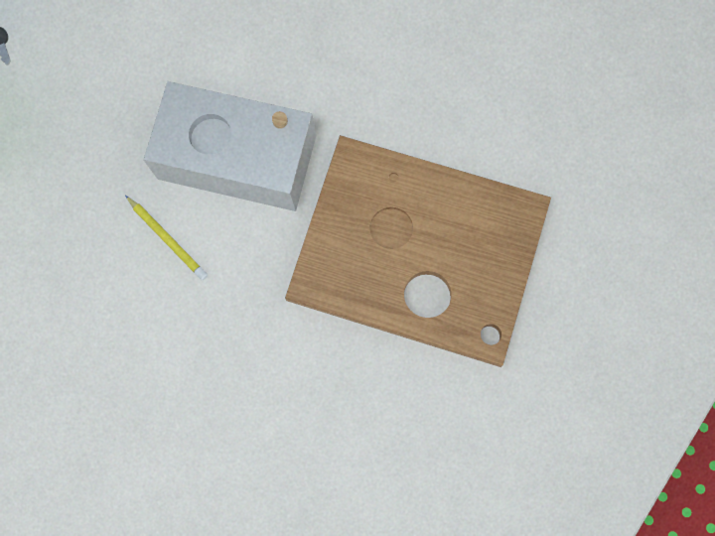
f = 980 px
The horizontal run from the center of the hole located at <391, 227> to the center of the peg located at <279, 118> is 12.7 cm.
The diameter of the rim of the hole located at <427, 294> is 4.1 cm.
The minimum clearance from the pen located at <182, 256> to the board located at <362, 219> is 7.4 cm.
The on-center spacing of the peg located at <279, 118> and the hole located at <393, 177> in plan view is 10.5 cm.
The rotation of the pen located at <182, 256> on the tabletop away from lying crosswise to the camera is 46°.
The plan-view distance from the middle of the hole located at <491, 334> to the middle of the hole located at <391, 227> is 12.7 cm.
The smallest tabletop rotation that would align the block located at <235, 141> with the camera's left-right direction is 14°.
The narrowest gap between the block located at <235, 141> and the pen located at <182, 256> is 2.8 cm.
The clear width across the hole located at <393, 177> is 0.9 cm.
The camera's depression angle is 78°.
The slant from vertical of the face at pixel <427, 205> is 90°.
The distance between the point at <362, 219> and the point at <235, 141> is 13.0 cm.
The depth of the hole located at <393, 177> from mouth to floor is 0.3 cm.
